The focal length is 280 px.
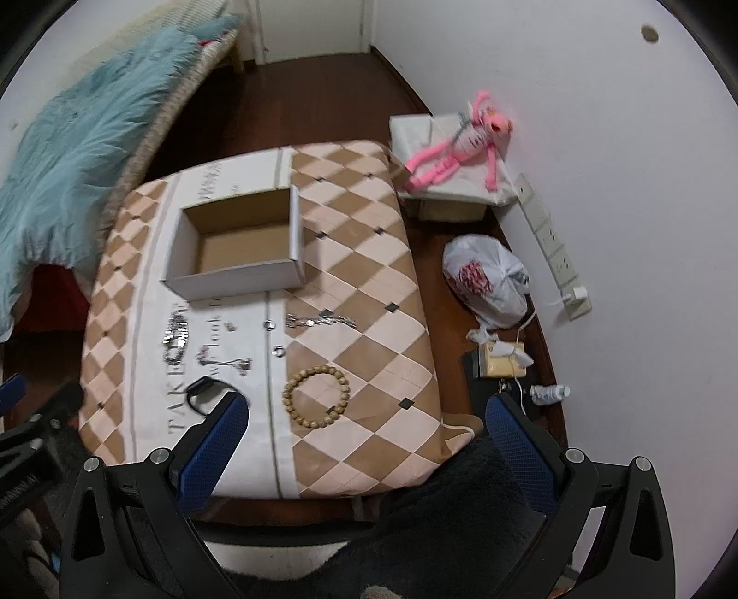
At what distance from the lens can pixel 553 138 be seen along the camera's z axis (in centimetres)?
49.9

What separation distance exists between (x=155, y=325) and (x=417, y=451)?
0.395 m

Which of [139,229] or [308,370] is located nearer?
[308,370]

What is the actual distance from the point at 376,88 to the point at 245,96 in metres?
0.830

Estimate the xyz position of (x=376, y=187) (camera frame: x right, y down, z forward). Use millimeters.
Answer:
(16, -205, 430)

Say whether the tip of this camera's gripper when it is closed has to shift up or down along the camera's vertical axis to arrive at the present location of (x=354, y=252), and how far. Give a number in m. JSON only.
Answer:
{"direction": "up", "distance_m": 0.120}

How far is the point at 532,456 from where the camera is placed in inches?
2.71

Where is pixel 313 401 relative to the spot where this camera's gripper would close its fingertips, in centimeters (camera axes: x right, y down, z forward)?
(-6.3, 6.5, 18.6)

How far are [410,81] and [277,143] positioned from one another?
0.863 metres

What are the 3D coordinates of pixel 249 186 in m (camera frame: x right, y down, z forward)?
(-0.201, -0.218, 0.425)

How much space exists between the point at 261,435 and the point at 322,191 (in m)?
0.365

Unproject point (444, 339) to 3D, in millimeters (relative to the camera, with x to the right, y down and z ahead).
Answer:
(226, 75, 807)

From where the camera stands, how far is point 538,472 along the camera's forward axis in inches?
2.52

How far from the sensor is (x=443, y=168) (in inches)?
30.73

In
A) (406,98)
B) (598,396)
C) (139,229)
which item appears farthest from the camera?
(406,98)

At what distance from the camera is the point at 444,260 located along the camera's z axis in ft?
2.732

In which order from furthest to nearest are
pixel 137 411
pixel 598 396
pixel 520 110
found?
1. pixel 520 110
2. pixel 598 396
3. pixel 137 411

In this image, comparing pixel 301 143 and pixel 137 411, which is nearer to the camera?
pixel 137 411

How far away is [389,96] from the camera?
50.99 inches

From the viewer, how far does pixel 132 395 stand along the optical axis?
0.294 metres

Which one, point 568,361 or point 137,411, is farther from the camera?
point 568,361

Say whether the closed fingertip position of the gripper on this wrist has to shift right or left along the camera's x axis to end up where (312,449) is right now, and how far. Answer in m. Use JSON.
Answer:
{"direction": "left", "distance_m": 0.063}

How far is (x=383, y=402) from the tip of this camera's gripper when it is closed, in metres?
0.201

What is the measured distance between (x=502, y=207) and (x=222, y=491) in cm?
101.5

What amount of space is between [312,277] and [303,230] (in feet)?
0.265

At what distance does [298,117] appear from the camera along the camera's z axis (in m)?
1.178

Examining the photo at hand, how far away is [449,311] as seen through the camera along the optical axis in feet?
2.739
